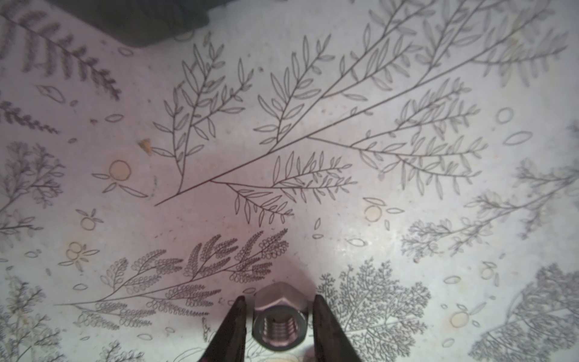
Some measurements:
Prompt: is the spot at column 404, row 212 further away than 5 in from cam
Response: No.

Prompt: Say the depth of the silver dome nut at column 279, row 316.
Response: 3.7 in.

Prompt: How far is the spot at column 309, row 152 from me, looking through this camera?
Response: 3.3 in.

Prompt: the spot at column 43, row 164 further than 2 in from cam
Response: Yes.

